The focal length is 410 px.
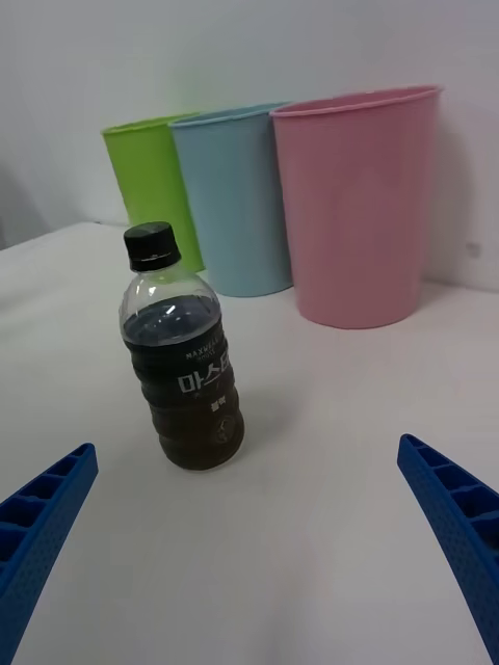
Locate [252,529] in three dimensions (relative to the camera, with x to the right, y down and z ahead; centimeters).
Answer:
(0.5, 12.8, 26.8)

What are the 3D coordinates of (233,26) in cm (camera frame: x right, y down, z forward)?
(-1.6, -40.7, 53.0)

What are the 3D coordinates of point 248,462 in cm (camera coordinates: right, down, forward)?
(0.3, 9.8, 31.6)

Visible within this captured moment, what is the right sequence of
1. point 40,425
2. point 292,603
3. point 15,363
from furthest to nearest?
point 15,363 > point 40,425 > point 292,603

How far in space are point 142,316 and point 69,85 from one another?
2.642 ft

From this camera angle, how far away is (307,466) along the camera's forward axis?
305 millimetres

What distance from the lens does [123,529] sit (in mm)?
283

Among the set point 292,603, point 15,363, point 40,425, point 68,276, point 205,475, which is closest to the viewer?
point 292,603

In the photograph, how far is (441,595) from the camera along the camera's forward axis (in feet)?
0.716

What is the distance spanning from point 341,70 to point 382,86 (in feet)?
0.180

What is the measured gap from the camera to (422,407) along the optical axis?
33.6cm

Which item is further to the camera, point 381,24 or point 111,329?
point 111,329

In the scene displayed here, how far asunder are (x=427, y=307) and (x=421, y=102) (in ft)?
0.709

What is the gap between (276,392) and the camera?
381mm

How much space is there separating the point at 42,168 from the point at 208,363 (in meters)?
1.034

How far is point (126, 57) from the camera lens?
0.681 meters

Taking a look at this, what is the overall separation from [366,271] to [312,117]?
0.151 m

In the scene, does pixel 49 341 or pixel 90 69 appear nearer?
pixel 49 341

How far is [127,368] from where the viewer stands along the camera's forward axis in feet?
1.480

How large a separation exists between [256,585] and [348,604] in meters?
0.053

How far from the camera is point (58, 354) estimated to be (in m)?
0.499

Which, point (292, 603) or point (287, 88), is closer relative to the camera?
point (292, 603)

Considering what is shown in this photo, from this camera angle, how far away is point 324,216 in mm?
391
